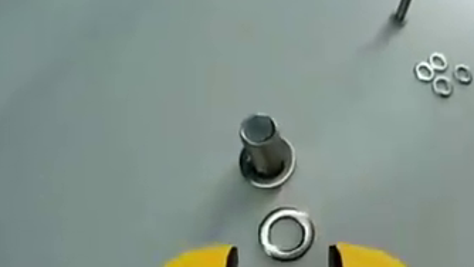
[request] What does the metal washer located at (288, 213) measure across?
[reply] 3.7 cm
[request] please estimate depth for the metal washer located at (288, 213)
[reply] 19.5 cm
